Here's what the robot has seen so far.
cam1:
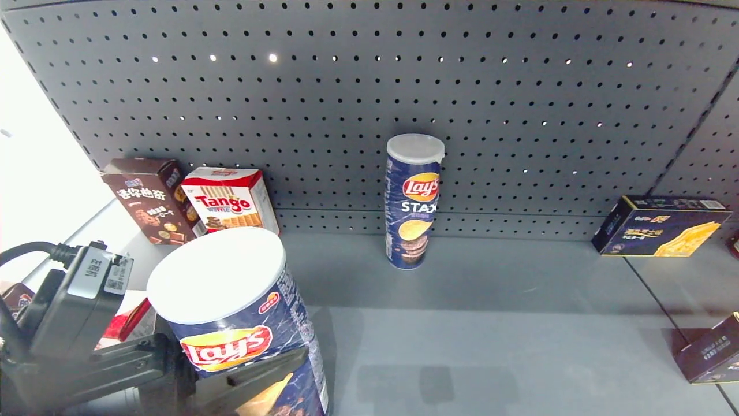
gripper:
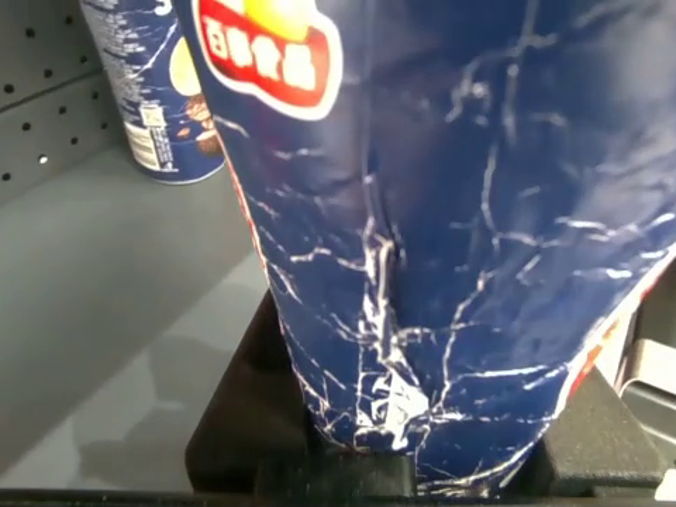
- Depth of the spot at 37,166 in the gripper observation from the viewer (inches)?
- 12.5in
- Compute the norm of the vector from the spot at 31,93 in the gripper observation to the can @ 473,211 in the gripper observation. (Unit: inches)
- 13.4in
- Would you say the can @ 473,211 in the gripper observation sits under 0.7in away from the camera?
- nope
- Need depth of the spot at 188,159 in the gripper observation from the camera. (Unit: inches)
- 12.7in
